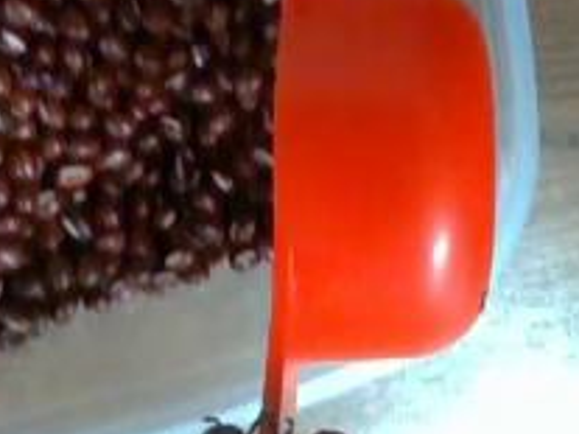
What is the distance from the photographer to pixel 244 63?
178mm

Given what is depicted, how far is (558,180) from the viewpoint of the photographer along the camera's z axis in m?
0.246

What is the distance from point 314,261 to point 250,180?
0.273 ft

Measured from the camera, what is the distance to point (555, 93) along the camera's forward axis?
24.0 centimetres

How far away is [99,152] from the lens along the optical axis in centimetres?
17.3

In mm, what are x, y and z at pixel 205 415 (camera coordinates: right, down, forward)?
(-14, 34, 160)

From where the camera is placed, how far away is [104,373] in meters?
0.171

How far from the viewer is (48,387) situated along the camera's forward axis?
168mm

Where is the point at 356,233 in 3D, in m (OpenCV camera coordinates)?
(0.008, 0.002, 0.105)

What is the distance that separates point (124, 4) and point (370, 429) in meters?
0.142

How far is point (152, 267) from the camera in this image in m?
0.184

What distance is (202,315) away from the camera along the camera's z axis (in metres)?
0.185

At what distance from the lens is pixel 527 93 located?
0.157m

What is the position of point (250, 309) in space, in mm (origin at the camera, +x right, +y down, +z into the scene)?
(-8, 19, 189)

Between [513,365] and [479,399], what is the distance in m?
0.013
